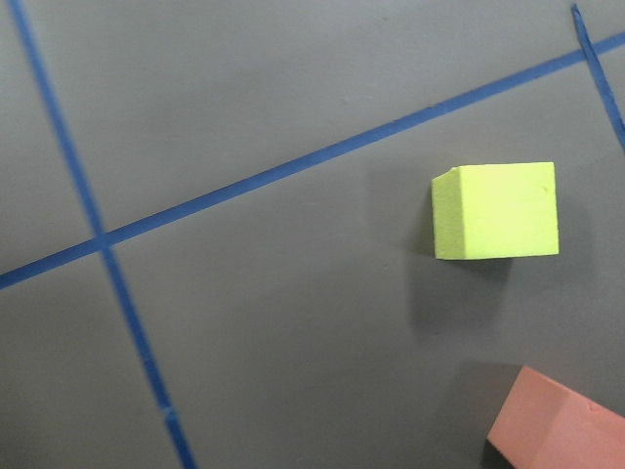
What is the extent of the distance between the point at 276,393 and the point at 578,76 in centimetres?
33.6

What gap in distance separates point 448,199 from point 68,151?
10.91 inches

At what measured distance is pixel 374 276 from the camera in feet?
1.125

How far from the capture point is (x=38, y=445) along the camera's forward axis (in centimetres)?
33.1

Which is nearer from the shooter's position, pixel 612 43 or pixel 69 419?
pixel 69 419

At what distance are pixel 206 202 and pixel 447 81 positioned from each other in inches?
8.10

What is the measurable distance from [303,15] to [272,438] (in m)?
0.319

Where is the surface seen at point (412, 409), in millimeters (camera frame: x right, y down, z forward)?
(75, 130, 341)

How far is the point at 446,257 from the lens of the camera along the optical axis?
0.322m

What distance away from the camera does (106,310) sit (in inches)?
13.22

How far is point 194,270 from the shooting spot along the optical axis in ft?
1.111

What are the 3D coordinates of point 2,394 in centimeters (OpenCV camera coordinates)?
(-22.8, 11.5, 33.1)

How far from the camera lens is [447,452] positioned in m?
0.341

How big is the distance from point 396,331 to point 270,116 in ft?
0.616

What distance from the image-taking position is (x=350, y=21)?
347 millimetres

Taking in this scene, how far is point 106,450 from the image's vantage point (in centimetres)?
33.2

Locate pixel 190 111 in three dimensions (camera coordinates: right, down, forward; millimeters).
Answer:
(-91, -94, 340)

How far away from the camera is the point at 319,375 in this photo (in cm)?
33.9

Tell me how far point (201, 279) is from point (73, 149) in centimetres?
13.5
